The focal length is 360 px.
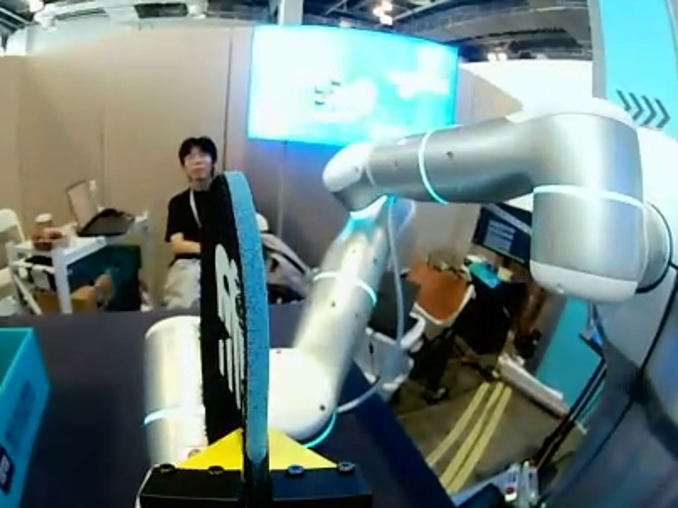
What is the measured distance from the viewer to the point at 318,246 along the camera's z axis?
2186mm

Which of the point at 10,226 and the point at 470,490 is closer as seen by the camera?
the point at 470,490

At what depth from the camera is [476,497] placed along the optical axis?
86.9 cm

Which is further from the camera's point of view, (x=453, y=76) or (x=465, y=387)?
(x=465, y=387)

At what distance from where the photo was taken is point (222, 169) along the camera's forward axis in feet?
6.405

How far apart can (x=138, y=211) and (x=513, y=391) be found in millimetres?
2648

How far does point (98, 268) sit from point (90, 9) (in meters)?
6.431

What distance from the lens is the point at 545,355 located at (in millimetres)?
2099

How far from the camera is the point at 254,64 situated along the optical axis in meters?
1.577

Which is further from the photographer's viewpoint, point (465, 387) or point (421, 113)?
point (465, 387)

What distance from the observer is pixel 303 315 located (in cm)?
47.9

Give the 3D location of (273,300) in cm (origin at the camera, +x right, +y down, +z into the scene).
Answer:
(-28.3, 20.0, 151.5)

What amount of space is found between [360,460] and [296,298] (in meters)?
1.047

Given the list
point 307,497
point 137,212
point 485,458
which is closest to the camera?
point 307,497

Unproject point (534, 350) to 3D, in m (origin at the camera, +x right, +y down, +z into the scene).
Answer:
(1.569, 0.680, 2.424)

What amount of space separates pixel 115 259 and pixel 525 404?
257.6 centimetres

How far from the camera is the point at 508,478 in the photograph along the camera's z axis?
0.926 meters

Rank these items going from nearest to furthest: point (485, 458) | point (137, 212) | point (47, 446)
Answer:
point (47, 446) → point (485, 458) → point (137, 212)

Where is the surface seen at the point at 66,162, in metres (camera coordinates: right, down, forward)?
(-1.660, -0.648, 1.715)

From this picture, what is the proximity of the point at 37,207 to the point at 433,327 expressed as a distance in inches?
100.63

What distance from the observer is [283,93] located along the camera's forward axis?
1.642 meters

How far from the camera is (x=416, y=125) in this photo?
1.694 meters

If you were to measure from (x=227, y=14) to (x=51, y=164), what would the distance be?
4.584 meters
